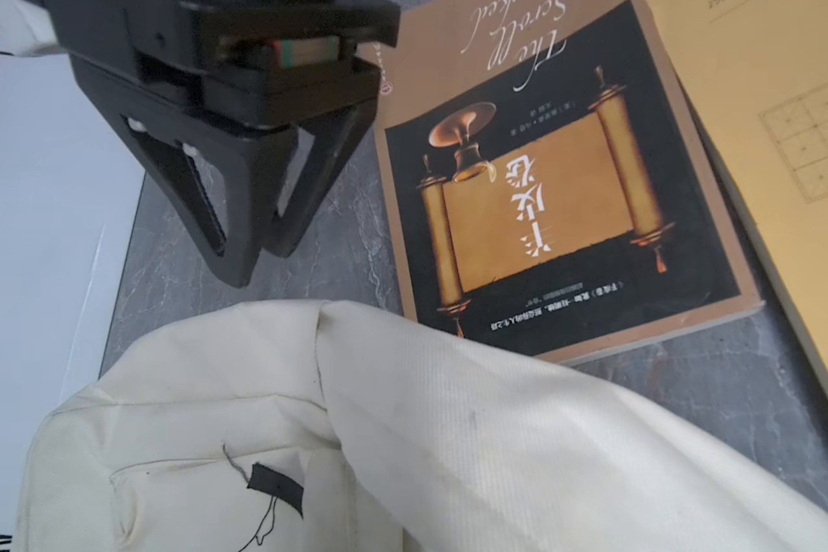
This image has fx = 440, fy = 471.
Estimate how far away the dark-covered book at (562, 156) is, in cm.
20.5
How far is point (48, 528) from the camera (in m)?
0.232
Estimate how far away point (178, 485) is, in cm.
24.0
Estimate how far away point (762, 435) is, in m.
0.164
